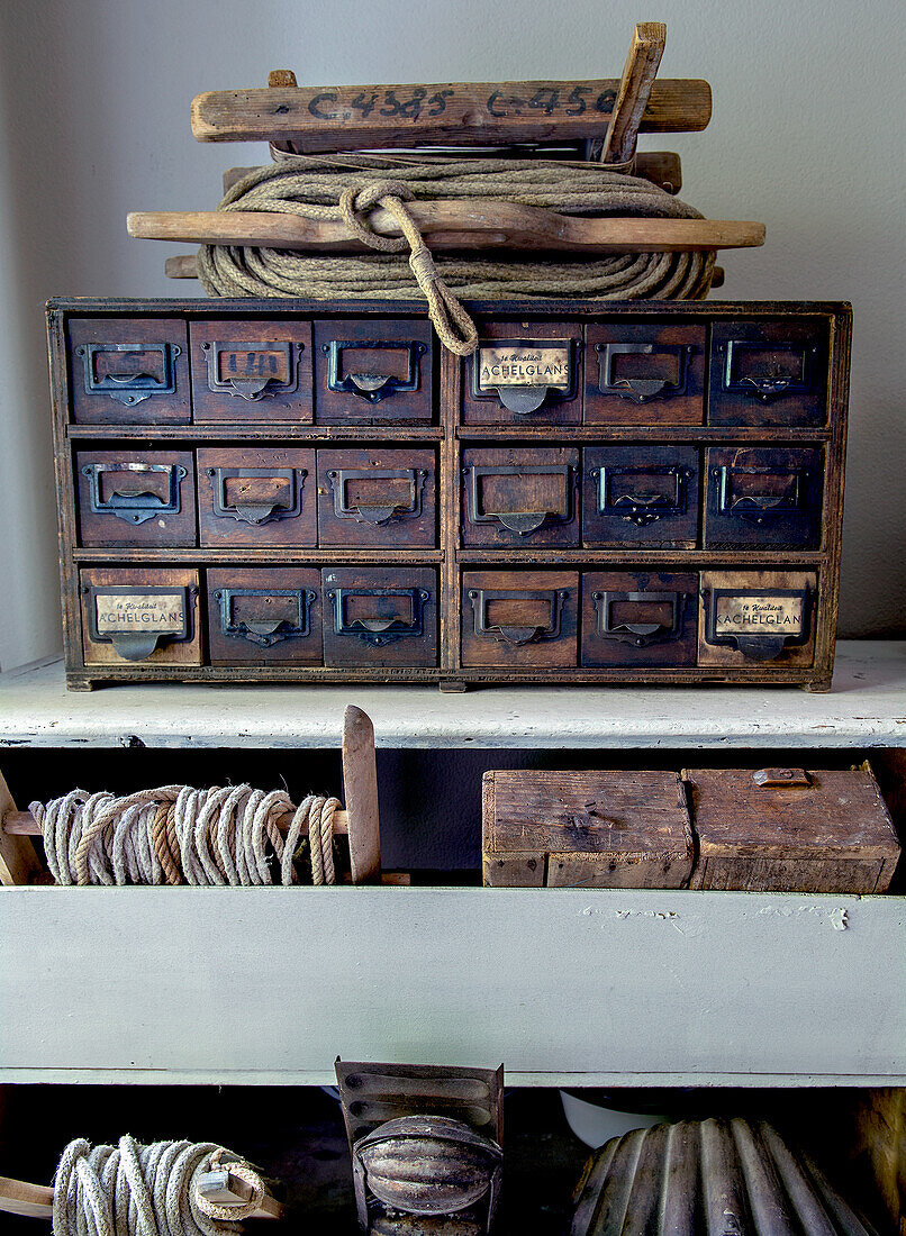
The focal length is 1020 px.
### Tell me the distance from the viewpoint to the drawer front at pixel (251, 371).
~85.2 cm

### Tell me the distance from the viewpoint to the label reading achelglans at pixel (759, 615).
~87.1 cm

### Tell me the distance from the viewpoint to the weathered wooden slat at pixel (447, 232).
~82.6 cm

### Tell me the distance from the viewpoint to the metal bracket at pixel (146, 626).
~88.0 cm

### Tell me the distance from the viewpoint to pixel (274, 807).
~78.4 cm

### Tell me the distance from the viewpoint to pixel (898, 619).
~116.8 cm

